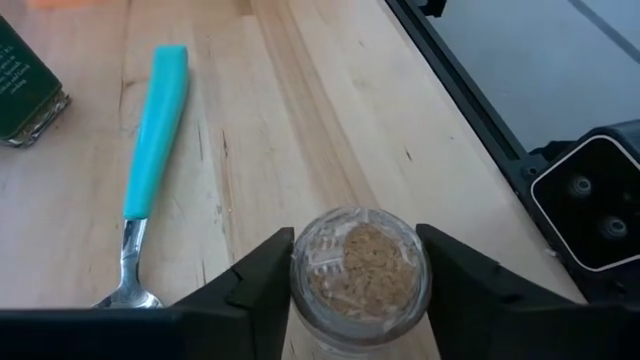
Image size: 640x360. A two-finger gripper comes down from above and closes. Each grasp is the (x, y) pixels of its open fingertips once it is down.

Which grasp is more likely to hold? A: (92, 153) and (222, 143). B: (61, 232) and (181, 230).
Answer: A

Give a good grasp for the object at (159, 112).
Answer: [[117, 157], [195, 151]]

